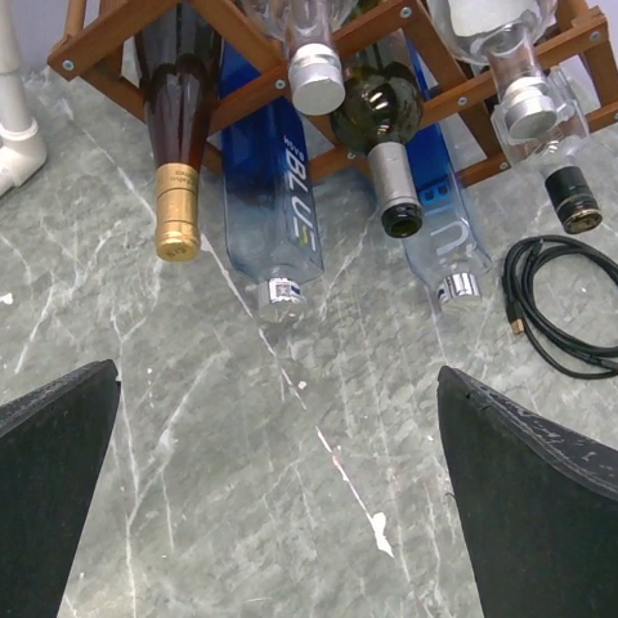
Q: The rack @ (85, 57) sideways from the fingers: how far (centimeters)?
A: 14.8 to the left
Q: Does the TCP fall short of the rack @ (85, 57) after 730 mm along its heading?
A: No.
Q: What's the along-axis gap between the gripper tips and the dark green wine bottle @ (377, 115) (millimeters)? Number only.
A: 296
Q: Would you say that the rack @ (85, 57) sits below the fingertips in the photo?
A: No.
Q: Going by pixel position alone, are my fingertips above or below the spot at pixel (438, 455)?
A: Above.
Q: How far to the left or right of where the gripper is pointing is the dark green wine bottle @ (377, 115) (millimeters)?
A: 62 to the right
